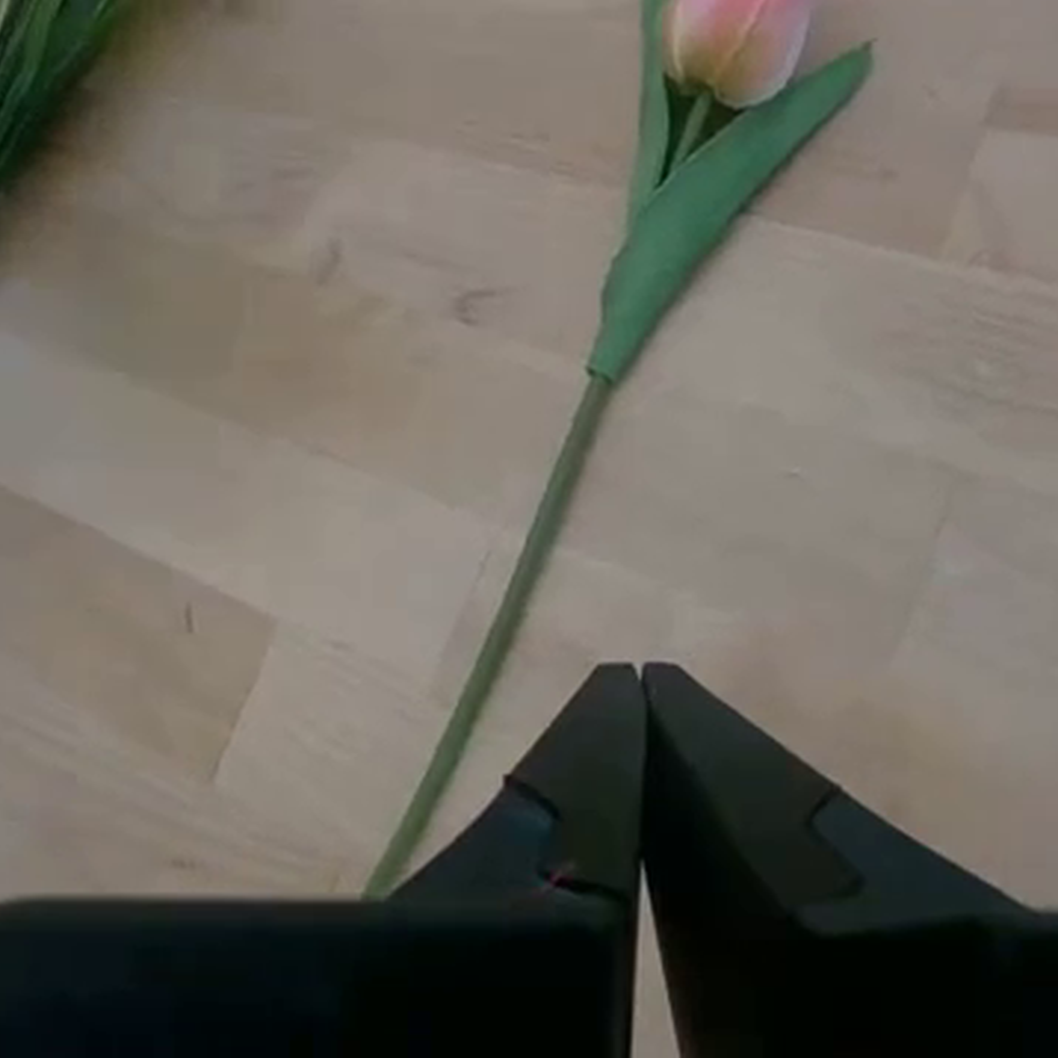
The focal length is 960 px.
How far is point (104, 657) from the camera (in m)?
0.278
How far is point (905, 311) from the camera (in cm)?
22.1
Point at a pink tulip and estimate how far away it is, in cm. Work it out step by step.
Position in the image: (734, 39)
Opposite edges: (663, 51), (799, 51)
Span in the image = 799 − 663 = 136 px
True span ≈ 3.2 cm
Distance = focal length × true span / span in the image = 960 × 3.2 / 136 = 22.6 cm
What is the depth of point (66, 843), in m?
0.269
